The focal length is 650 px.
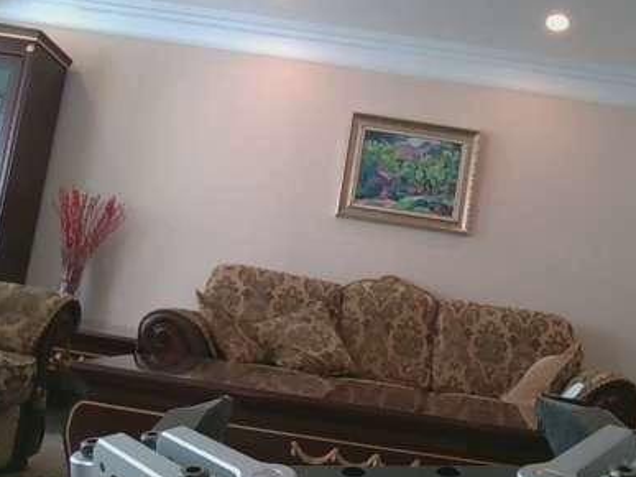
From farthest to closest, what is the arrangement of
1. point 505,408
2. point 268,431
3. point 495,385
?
1. point 495,385
2. point 505,408
3. point 268,431

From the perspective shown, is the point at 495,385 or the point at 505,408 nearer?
the point at 505,408

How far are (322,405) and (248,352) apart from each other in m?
1.45

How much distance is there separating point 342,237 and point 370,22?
4.303 feet

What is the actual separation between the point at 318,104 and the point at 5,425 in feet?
8.37

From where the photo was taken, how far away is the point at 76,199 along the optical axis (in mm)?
3777

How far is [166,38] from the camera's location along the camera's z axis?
13.610ft

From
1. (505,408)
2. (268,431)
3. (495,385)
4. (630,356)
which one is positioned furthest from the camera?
(630,356)

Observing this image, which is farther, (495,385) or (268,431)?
(495,385)

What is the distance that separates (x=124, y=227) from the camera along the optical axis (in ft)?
13.09

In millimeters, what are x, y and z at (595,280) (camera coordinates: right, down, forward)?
(1671, 252, 3774)

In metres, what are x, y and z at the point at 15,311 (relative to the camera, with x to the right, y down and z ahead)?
(-1.114, 0.272, 2.427)

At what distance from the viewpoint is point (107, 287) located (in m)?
3.94

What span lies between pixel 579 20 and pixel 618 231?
125.7cm

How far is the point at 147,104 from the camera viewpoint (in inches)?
161.15

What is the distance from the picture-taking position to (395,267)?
3863 millimetres

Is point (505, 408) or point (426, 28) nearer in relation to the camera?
point (505, 408)

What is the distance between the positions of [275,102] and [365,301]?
4.556ft

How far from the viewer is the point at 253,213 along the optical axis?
12.988ft

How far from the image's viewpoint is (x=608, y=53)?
376.5 cm

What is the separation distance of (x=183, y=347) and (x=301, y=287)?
0.85 metres

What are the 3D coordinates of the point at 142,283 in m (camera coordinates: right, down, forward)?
(-1.054, 0.275, 3.936)

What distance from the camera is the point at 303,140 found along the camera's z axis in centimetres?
400.5
